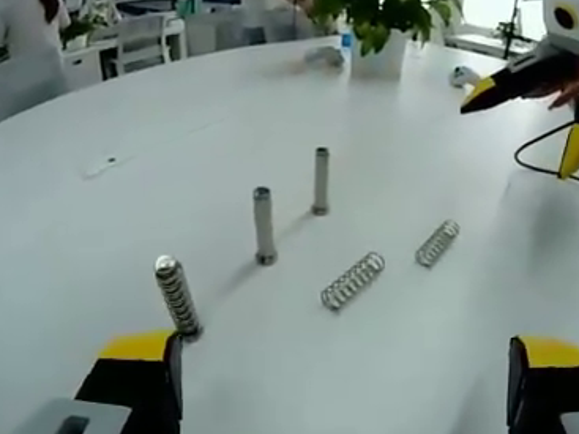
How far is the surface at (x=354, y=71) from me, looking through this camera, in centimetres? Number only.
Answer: 77.5
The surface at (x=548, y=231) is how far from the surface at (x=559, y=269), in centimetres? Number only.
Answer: 5.8
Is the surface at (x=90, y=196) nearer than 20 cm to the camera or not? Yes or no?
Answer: No.
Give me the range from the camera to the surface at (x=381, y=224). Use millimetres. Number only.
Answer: 277
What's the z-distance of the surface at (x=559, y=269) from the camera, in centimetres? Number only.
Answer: 21.1
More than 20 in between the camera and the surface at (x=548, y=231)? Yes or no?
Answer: No.
